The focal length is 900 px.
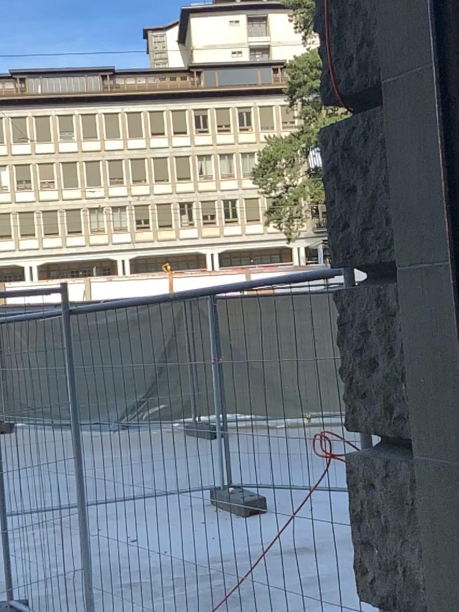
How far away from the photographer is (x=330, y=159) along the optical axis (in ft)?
8.98

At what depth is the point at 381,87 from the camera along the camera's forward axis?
2.42 m

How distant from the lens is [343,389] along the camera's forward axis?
2.69 metres

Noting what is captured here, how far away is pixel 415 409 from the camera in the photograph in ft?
7.96

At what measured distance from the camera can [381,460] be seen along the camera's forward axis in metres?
2.63

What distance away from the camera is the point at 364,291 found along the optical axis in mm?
2534

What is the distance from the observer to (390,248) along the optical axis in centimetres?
244
